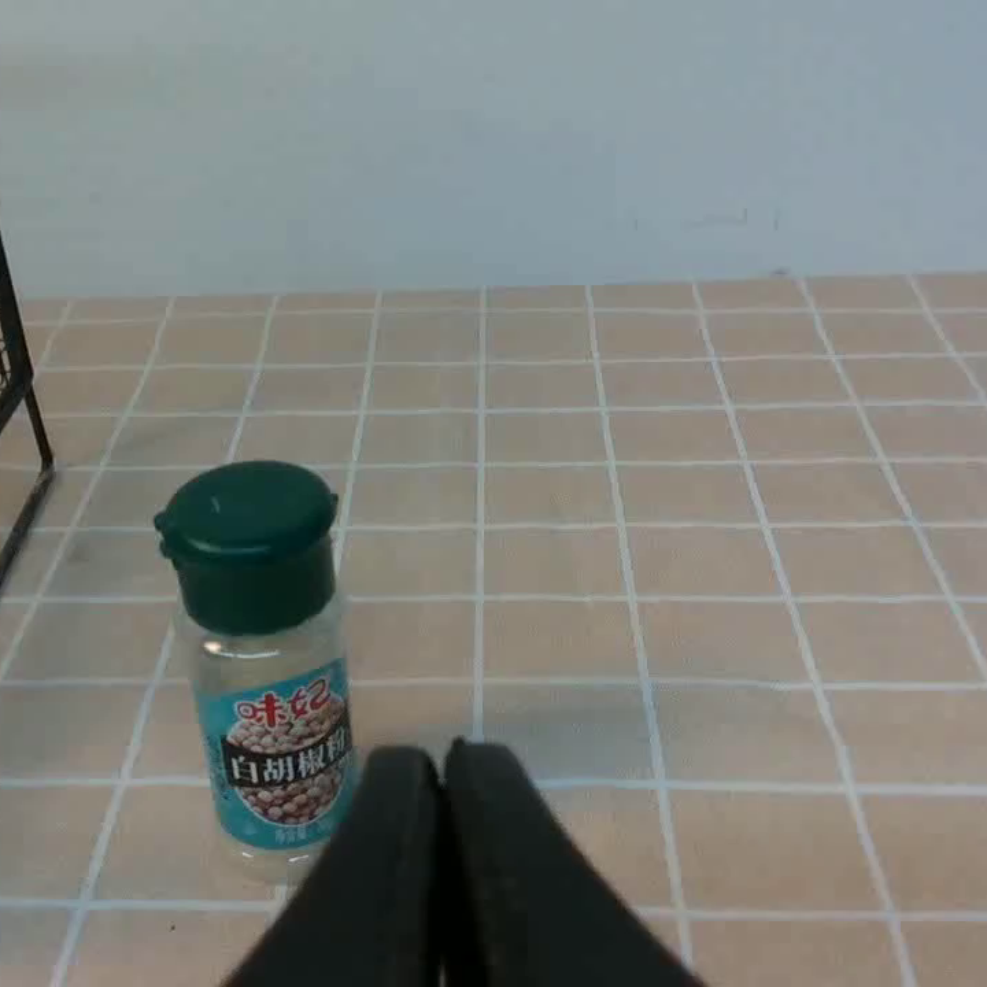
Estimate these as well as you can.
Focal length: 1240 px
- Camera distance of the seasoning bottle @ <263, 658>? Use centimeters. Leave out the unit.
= 28.4
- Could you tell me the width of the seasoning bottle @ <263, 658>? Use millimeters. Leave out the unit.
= 36
